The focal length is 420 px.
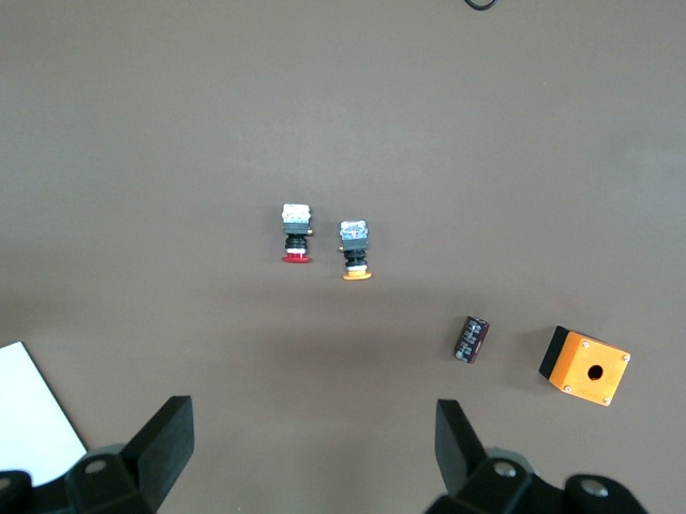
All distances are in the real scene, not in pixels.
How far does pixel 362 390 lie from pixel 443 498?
0.539 m

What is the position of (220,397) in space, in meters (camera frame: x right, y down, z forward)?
(-0.184, 0.205, 0.608)

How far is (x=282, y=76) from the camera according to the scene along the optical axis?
0.553 m

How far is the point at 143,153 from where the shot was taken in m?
0.563

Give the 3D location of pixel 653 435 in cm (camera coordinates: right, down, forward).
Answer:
(46.7, 26.8, 62.4)

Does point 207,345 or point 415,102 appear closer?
point 415,102

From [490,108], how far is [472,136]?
4.4 centimetres

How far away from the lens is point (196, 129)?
560mm

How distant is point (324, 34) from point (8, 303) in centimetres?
58.1

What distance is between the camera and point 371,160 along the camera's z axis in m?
0.568

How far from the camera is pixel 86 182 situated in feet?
1.859

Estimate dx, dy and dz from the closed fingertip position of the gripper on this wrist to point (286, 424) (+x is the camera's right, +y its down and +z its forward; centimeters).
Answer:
(-7.7, 18.7, 45.0)

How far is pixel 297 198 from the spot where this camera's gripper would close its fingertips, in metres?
0.437

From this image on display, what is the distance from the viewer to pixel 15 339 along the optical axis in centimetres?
59.2

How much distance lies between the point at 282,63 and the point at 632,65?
474 millimetres

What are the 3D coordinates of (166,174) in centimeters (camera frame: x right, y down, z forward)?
(-24.6, -11.6, 56.7)

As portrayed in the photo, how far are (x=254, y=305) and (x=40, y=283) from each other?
305mm

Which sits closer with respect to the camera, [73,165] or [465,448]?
[465,448]

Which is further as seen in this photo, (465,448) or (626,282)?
(626,282)

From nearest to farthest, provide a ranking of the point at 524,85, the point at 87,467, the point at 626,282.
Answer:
the point at 87,467 < the point at 524,85 < the point at 626,282

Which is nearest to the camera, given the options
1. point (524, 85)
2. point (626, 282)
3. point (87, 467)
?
point (87, 467)

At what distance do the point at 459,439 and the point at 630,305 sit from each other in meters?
0.614

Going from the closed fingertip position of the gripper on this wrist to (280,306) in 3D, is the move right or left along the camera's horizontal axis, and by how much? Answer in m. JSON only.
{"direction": "left", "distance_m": 0.082}

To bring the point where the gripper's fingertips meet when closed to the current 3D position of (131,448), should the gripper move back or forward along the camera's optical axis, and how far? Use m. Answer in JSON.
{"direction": "back", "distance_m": 0.048}

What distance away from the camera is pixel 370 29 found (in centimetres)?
54.7

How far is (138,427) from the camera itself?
0.611 m

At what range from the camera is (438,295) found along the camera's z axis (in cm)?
59.3
